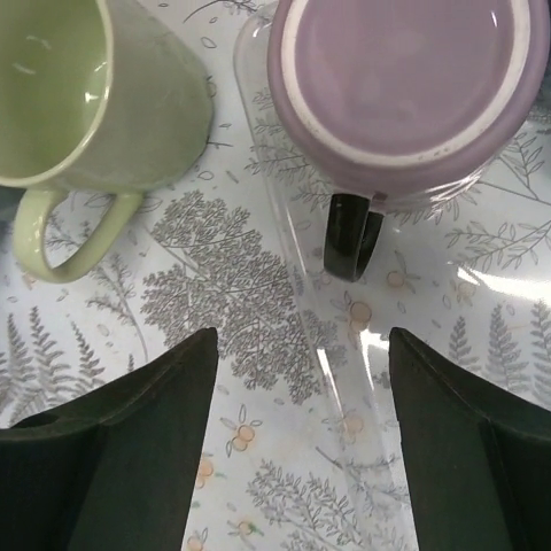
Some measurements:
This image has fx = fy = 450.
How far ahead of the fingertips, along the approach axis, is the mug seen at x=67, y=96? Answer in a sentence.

Counting only the direction the gripper points, the mug seen at x=67, y=96 is ahead of the jaw tips by 132 mm.

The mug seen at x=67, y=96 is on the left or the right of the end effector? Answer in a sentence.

To grasp the mug seen at x=67, y=96, the jaws have to slide left.

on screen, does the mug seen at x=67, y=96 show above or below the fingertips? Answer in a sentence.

The mug seen at x=67, y=96 appears above the fingertips in the 2D image.

